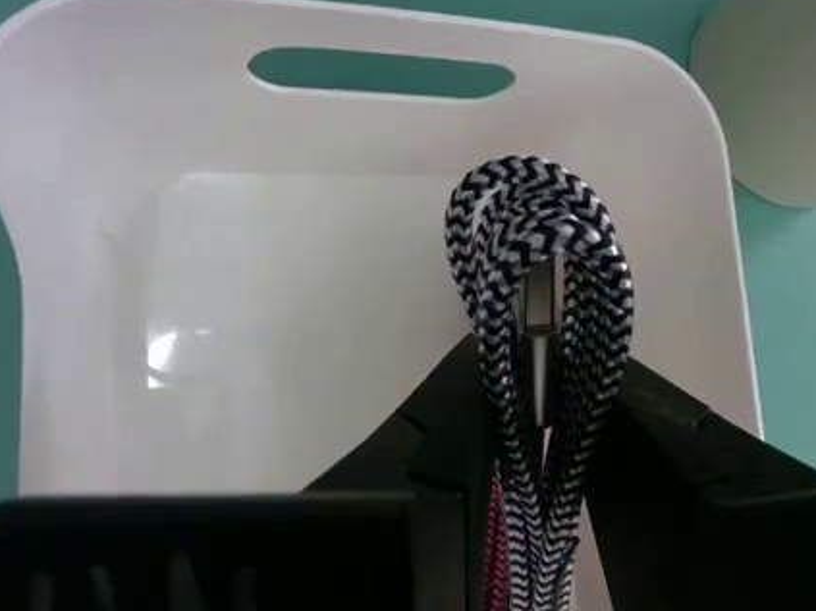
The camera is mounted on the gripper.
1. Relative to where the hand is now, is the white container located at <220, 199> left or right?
left
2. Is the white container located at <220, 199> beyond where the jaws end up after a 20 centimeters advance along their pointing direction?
Nope
